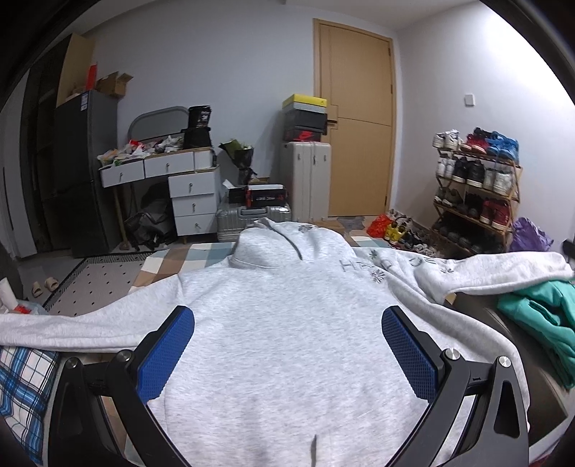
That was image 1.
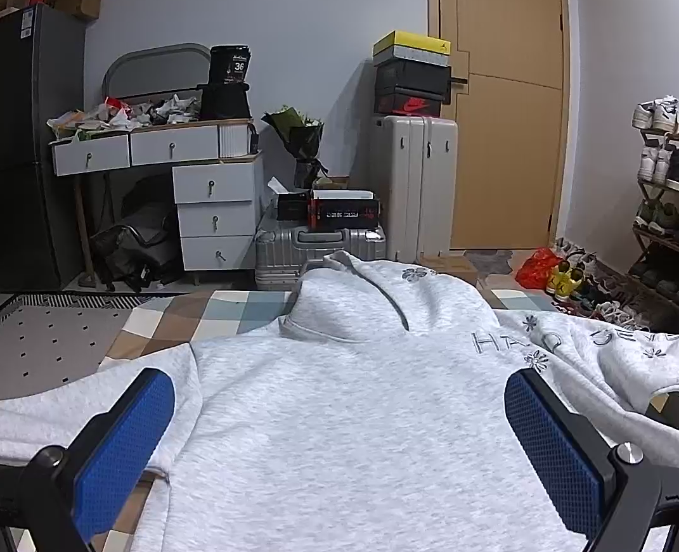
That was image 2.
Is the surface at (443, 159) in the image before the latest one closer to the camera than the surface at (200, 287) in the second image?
Yes
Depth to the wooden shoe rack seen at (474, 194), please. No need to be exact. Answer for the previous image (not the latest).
106 cm
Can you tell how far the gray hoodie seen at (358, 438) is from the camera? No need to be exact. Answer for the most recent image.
36 cm
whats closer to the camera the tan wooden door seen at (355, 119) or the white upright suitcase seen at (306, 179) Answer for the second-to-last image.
The white upright suitcase
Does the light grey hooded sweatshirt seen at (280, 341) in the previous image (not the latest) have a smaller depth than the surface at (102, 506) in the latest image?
No
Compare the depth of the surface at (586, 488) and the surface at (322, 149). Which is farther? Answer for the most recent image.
The surface at (322, 149)
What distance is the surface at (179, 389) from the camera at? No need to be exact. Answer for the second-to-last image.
21 cm
